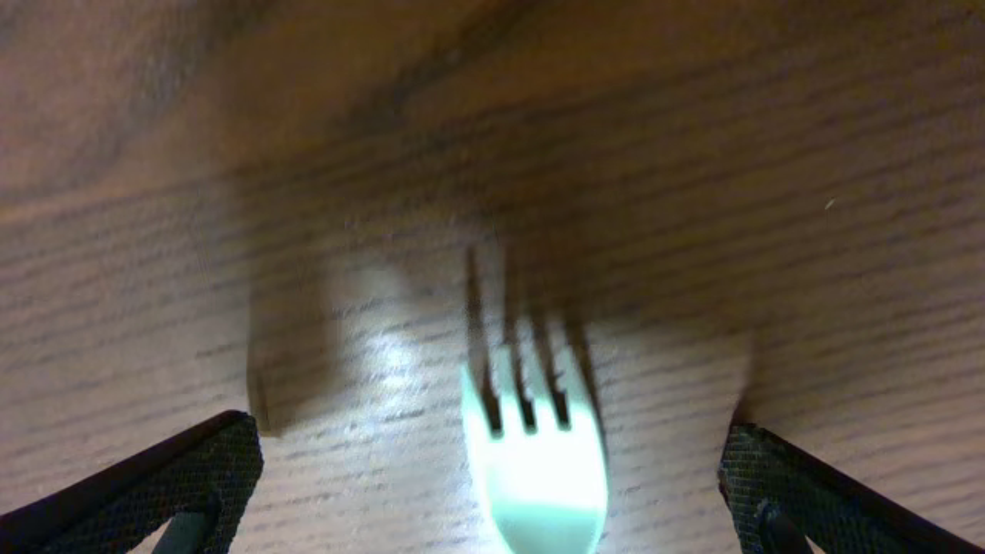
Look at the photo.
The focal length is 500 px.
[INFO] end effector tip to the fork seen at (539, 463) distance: 1.2 centimetres
